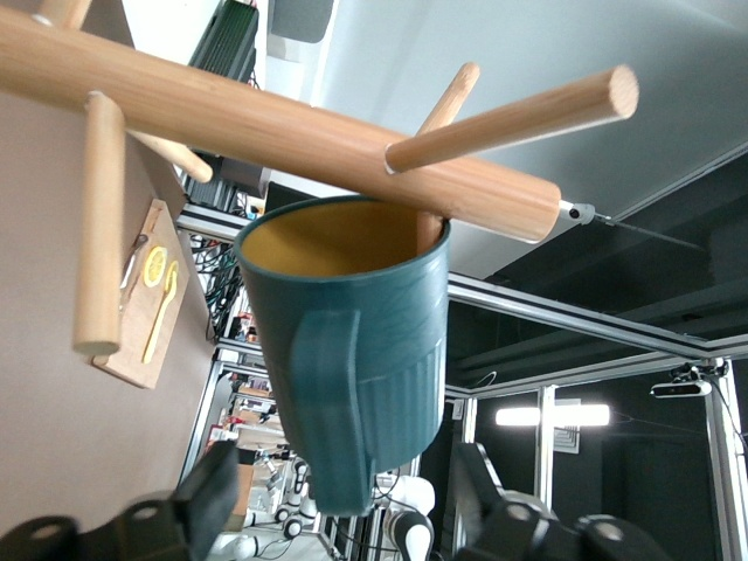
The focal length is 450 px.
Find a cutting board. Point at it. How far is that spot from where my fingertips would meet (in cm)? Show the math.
Where the fingertips would meet: at (349, 456), depth ≈ 16.4 cm
Cutting board: at (125, 365), depth ≈ 64.4 cm
Ahead = object depth − fingertip depth = 64.4 − 16.4 = 48.0 cm
Right of the fingertips ≈ -35.0 cm
Down from the fingertips ≈ 5.2 cm
Distance = √(ahead² + right² + down²) = √(48.0² + (-35.0)² + 5.2²) = 59.6 cm
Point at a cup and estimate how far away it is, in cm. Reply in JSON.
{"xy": [348, 304], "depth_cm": 14.2}
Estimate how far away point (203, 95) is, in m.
0.140
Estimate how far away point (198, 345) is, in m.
1.393
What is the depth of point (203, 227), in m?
0.769
